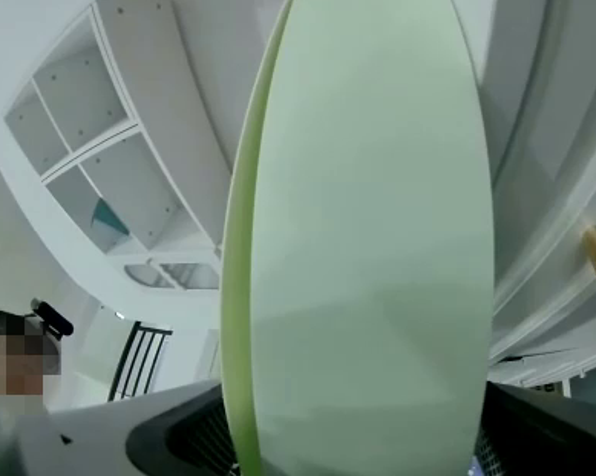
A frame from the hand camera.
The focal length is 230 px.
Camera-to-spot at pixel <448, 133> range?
approximately 4.8 cm
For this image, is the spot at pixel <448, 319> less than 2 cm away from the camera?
no
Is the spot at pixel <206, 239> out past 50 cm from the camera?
yes
